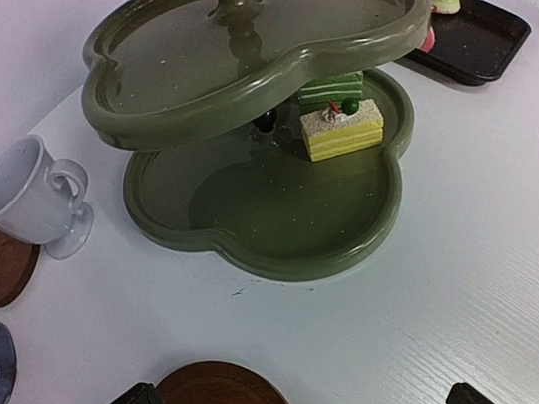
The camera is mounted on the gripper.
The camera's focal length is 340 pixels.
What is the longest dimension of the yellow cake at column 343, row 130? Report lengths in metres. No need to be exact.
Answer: About 0.07 m.
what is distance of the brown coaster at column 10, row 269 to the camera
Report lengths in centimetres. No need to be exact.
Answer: Estimated at 26 cm.
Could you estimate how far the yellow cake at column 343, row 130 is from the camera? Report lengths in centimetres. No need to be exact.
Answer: It's about 26 cm away.
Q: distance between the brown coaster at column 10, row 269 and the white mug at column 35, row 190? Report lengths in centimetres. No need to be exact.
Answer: roughly 14 cm
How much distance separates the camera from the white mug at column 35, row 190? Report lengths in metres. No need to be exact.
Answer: Around 0.20 m.
